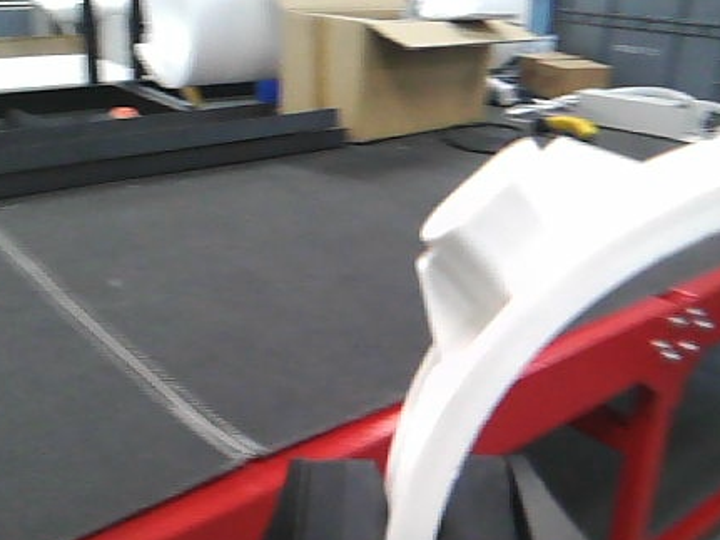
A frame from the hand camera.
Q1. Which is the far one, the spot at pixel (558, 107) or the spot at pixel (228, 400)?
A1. The spot at pixel (558, 107)

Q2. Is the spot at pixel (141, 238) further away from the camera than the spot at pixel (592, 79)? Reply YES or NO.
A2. NO

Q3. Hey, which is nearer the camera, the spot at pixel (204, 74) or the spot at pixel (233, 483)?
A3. The spot at pixel (233, 483)

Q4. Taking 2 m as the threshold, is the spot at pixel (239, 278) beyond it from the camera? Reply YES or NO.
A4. NO

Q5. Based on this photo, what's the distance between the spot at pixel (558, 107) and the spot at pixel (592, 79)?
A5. 0.23 m

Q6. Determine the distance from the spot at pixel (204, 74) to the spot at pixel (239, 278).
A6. 0.99 m

